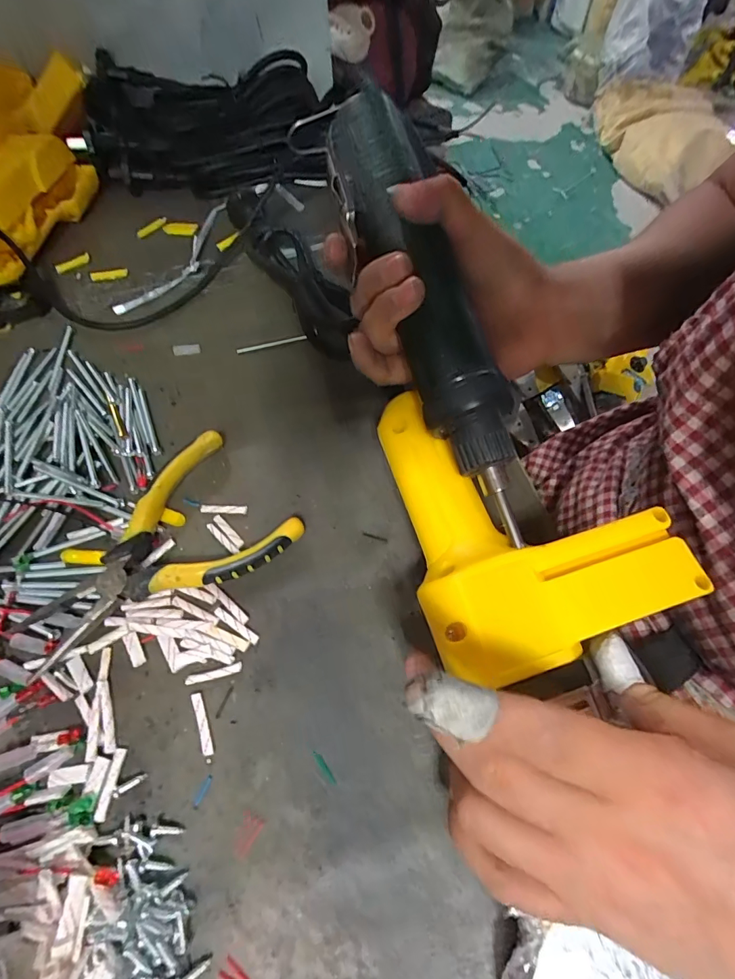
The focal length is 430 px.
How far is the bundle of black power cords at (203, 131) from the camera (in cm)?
43.4
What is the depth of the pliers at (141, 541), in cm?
24.7
